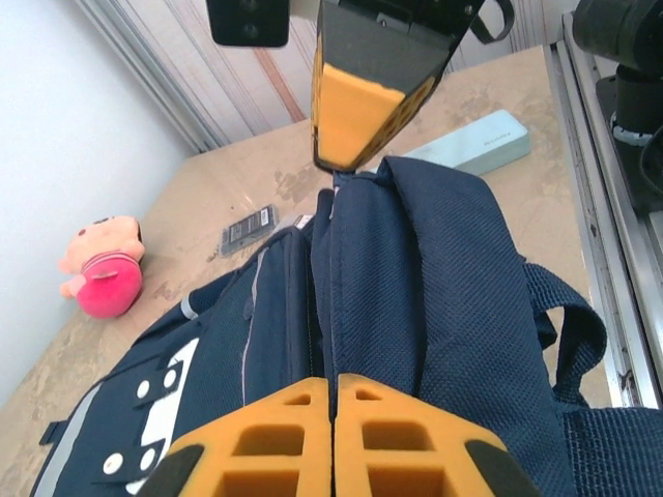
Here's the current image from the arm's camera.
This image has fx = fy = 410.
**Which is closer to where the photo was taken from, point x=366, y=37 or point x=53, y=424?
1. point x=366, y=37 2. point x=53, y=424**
1

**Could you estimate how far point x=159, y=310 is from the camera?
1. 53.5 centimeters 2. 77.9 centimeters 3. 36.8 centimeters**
1

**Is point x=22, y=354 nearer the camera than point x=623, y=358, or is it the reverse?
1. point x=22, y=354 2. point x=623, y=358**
2

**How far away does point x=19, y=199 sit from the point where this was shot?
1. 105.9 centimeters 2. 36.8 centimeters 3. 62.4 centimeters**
3

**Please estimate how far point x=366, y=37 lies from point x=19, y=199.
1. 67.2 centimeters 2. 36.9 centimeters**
1

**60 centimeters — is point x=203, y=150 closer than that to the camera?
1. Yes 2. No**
2

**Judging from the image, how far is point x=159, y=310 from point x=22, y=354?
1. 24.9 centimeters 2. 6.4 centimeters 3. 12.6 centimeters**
1

